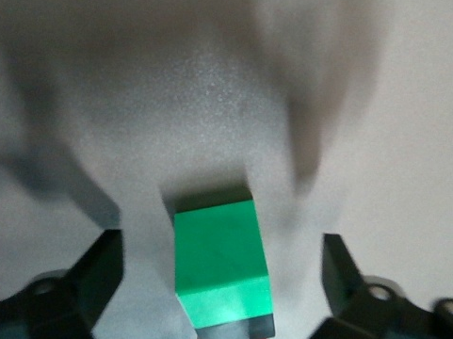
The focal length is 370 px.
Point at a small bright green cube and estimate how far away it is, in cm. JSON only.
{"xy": [222, 284], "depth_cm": 12.8}
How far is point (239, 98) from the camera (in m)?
0.121
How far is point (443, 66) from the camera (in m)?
0.125
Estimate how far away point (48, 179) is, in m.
0.131
